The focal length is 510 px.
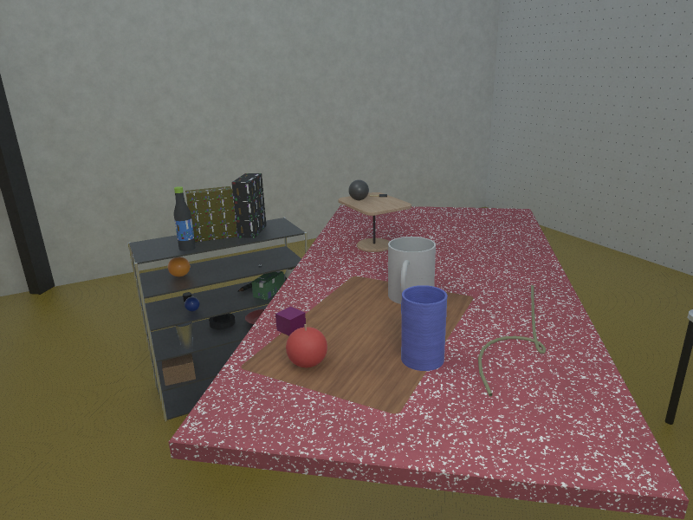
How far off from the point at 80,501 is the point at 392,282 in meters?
1.390

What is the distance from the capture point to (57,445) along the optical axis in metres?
1.910

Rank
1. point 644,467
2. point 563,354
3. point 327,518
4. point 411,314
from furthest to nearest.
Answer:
point 327,518 > point 563,354 > point 411,314 > point 644,467

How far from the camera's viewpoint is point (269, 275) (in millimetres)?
2152

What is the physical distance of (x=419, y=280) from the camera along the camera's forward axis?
0.948m

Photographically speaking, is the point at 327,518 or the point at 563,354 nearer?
the point at 563,354

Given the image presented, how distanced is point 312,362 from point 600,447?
0.389m

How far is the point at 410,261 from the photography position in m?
0.933

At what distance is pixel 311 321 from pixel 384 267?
0.287 m

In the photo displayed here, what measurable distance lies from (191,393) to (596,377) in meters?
1.810

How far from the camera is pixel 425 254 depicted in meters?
0.933

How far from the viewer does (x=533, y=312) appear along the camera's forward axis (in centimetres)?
91.4

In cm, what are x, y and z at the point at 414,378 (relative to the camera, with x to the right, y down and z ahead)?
(9.9, 17.2, 74.5)

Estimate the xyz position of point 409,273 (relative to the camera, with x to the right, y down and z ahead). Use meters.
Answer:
(0.116, 0.025, 0.942)

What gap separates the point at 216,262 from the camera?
2.139 meters

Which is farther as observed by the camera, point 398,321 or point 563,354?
point 398,321

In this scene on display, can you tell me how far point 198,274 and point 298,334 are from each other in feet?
4.462

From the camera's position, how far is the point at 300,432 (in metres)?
0.644

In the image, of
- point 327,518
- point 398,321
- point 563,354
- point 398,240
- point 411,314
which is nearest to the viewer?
point 411,314

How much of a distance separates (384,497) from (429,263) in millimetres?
1028

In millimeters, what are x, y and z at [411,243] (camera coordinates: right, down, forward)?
(129, -32, 1012)

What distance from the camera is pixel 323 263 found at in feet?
3.877
